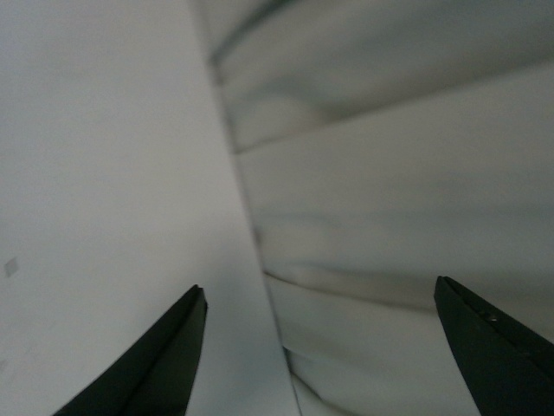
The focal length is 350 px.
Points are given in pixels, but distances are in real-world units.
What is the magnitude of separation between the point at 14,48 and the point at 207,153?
0.618ft

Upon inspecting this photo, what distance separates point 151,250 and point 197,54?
0.23 m

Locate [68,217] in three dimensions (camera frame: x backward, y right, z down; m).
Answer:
(-0.286, -0.174, 0.005)

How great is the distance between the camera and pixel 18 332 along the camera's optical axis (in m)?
0.25

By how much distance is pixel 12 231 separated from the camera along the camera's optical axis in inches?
10.16

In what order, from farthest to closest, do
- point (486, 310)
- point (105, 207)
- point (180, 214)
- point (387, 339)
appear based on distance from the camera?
1. point (180, 214)
2. point (105, 207)
3. point (387, 339)
4. point (486, 310)

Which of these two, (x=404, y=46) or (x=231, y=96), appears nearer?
(x=404, y=46)

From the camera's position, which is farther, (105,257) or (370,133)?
(105,257)

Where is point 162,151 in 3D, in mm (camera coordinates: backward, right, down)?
(-354, -118, -63)

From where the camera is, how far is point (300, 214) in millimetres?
329

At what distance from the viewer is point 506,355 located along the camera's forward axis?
73mm

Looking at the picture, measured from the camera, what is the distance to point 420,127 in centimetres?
21.2

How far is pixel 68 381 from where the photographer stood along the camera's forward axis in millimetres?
269

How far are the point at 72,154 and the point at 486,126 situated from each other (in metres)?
0.31

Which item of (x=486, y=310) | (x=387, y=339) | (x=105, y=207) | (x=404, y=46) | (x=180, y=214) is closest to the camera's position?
(x=486, y=310)

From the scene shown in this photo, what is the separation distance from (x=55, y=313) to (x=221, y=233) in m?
0.17

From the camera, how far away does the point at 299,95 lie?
0.992 feet

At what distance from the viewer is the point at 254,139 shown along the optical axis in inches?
14.63

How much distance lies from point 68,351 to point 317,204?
23.5cm

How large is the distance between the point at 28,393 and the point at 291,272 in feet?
0.80

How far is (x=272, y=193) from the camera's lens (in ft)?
1.17

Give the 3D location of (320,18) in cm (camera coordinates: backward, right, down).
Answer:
(-25.0, 3.2, -14.1)

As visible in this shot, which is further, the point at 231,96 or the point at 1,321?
the point at 231,96
